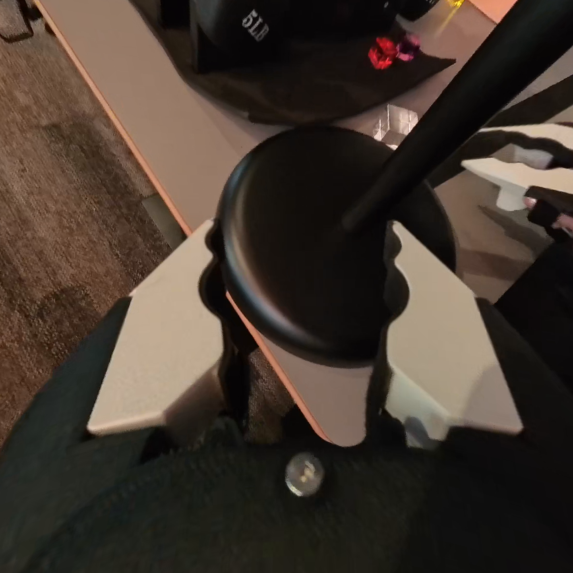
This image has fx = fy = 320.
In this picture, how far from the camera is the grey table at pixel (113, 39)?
About 32.1 centimetres from the camera.
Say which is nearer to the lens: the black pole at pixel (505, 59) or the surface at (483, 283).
It's the black pole at pixel (505, 59).
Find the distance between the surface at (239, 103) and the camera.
Maybe 30.2 centimetres.
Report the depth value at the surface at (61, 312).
Somewhere near 88.2 centimetres.
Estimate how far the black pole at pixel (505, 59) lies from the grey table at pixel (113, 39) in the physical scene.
It comes to 37.5 centimetres.
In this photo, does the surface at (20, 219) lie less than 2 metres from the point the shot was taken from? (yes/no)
Yes.
